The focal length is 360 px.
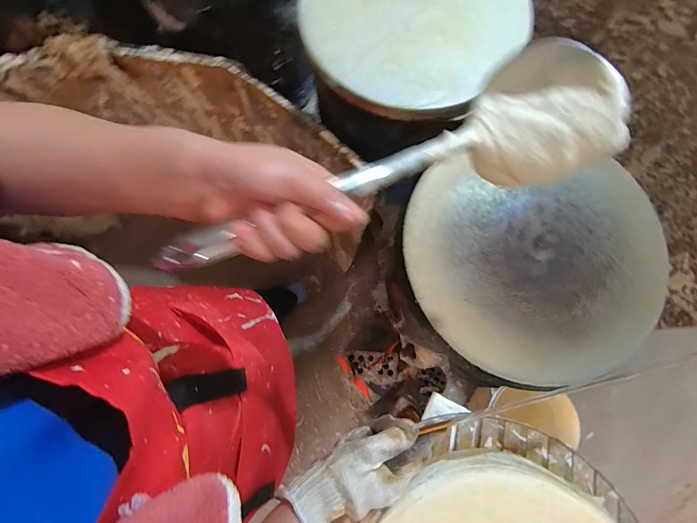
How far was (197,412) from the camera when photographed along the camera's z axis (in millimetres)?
389

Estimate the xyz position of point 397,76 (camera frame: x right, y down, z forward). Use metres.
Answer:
(0.077, -0.290, 0.566)

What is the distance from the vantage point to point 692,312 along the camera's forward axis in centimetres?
76.2

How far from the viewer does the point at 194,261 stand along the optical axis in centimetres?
24.4

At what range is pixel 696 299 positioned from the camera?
2.433ft

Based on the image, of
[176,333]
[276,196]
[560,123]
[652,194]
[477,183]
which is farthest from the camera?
[652,194]

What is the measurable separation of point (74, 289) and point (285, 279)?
1119 millimetres

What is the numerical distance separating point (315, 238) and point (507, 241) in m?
0.373

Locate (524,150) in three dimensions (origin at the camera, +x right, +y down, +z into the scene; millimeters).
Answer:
(137, -86, 280)

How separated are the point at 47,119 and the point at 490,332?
515 millimetres

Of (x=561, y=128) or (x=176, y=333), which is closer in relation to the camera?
(x=561, y=128)

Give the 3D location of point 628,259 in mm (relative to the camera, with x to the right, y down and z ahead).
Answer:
(405, -3, 521)

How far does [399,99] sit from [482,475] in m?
0.535

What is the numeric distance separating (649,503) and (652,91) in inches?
56.44

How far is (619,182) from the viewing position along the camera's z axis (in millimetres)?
551

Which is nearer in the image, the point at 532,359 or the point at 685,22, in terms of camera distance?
the point at 532,359

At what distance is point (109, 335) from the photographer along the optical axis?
0.784ft

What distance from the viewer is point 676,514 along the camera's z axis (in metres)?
1.287

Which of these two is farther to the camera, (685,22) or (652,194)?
(652,194)

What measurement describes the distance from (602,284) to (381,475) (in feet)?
1.322

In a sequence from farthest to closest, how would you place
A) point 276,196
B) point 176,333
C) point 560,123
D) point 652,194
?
point 652,194
point 176,333
point 560,123
point 276,196

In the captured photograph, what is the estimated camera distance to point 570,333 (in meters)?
0.498

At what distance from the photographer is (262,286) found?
4.216ft
